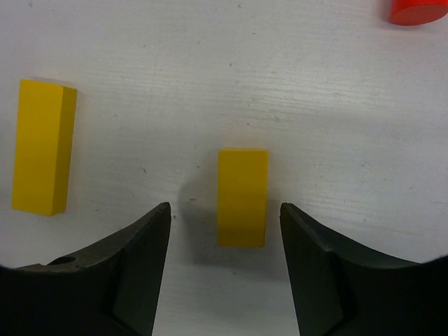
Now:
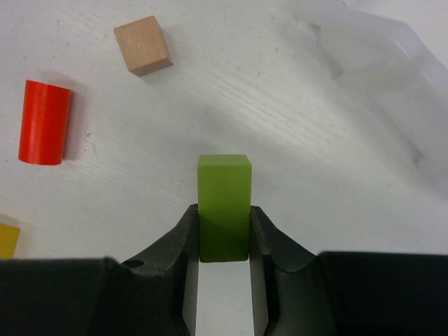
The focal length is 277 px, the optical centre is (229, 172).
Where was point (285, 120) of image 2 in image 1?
out of view
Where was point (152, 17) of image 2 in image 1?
out of view
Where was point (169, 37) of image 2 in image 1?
out of view
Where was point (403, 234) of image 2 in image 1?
out of view
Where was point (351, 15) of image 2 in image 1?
out of view
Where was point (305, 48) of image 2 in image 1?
out of view
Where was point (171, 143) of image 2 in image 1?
out of view
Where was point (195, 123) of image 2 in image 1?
out of view
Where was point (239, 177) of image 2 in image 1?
moved
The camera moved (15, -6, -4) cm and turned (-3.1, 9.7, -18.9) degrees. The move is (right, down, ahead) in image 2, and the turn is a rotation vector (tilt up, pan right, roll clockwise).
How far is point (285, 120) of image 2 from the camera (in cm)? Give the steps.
Match in image 1: out of view, so can't triangulate
Depth by eye ≈ 19.0 cm
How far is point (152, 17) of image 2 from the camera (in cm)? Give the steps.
Match in image 1: out of view, so can't triangulate
Depth by eye ≈ 15.2 cm
